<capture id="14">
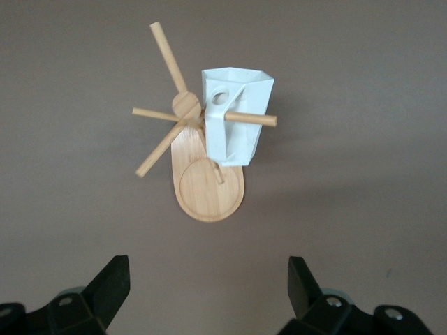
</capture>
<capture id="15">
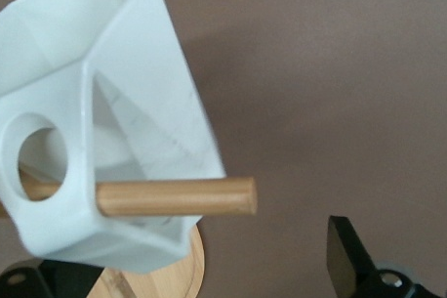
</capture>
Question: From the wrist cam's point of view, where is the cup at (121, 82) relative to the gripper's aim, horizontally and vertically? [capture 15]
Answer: Left by 0.026 m and up by 0.070 m.

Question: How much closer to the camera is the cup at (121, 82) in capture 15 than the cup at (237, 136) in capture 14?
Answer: 0.176 m.

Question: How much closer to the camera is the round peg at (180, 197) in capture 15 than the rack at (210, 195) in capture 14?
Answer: 0.440 m.

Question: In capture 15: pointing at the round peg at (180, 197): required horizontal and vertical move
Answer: Left by 0.005 m and up by 0.041 m.

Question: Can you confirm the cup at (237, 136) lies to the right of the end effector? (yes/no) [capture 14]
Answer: Yes.

